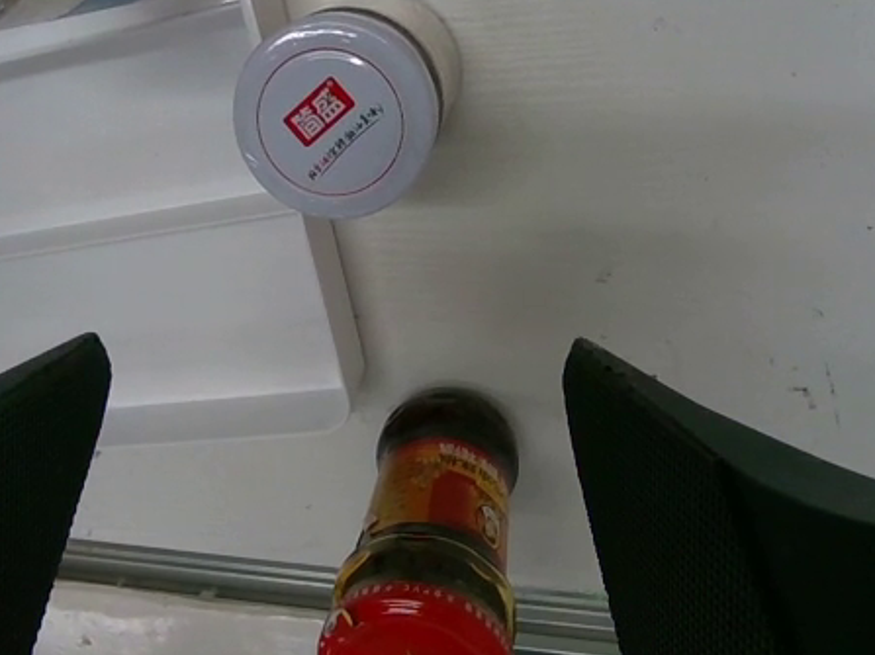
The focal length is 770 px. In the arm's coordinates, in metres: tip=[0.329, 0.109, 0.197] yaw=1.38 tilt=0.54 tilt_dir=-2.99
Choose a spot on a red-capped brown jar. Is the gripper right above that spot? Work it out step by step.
Red-capped brown jar: at (415, 646)
Where the gripper would land: (442, 143)
Gap right in the image ≈ 0.012 m (measured parallel to the ground, though from here the point appears left of the landing spot)
Gap up in the image ≈ -0.136 m
Image right, in the arm's axes = (cos(yaw), sin(yaw)) = (cos(1.38), sin(1.38)) = (0.190, 0.982)
Image up, in the arm's axes = (-sin(yaw), cos(yaw)) = (-0.982, 0.190)
Move = gap right × image right + gap up × image up = 0.012 × (0.190, 0.982) + (-0.136) × (-0.982, 0.190) = (0.136, -0.014) m
New position = tip + move = (0.329, 0.109) + (0.136, -0.014) = (0.465, 0.095) m
Distance to move = √(0.136² + (-0.014)²) = 0.137 m
Lined up (within 0.02 m)? 0.137 ≥ 0.02, so no
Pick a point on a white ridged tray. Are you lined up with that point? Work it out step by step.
White ridged tray: at (24, 188)
Where the gripper would land: (442, 143)
Gap right in the image ≈ -0.194 m
Gap up in the image ≈ -0.029 m
Image right, in the arm's axes = (cos(yaw), sin(yaw)) = (cos(1.38), sin(1.38)) = (0.190, 0.982)
Image up, in the arm's axes = (-sin(yaw), cos(yaw)) = (-0.982, 0.190)
Move = gap right × image right + gap up × image up = -0.194 × (0.190, 0.982) + (-0.029) × (-0.982, 0.190) = (-0.008, -0.196) m
New position = tip + move = (0.329, 0.109) + (-0.008, -0.196) = (0.321, -0.087) m
Distance to move = √((-0.008)² + (-0.196)²) = 0.196 m
Lined up (within 0.02 m)? 0.196 ≥ 0.02, so no
